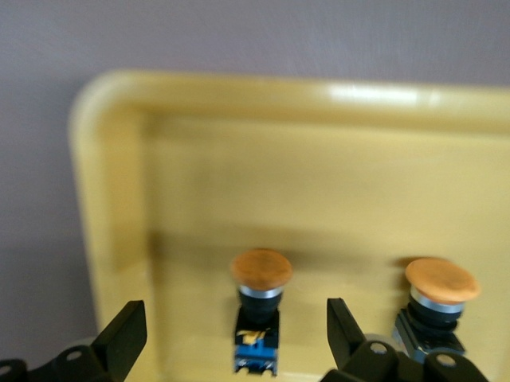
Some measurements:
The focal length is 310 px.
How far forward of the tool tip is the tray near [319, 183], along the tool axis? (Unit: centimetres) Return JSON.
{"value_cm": 3.4}
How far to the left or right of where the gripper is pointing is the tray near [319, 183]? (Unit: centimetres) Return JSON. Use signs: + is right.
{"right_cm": 5.0}
